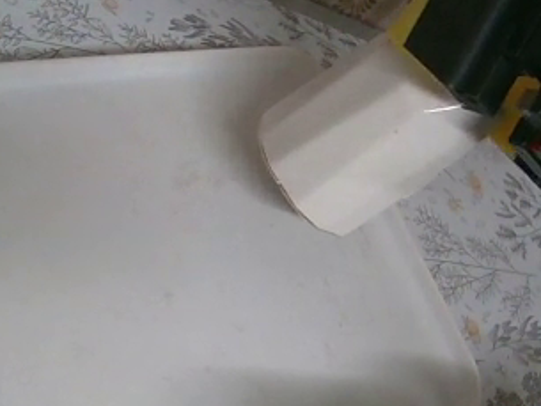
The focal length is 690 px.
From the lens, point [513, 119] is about 0.331 m away.
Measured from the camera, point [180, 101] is 0.411 m away.
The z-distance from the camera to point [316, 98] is 0.374 m.
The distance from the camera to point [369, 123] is 0.351 m.
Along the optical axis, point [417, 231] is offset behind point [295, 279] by 0.091 m.
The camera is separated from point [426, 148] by 0.353 m.
